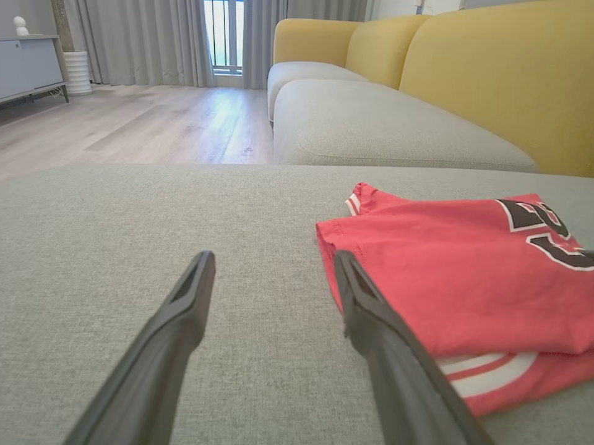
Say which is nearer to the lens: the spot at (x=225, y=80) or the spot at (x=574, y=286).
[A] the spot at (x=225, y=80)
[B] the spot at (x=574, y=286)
B

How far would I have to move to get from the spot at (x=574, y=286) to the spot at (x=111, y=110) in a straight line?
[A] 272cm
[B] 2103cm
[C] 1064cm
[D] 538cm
A

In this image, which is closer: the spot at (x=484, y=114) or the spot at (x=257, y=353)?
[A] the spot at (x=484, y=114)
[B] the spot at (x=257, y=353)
B

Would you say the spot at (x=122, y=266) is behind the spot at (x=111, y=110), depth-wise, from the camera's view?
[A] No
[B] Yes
A

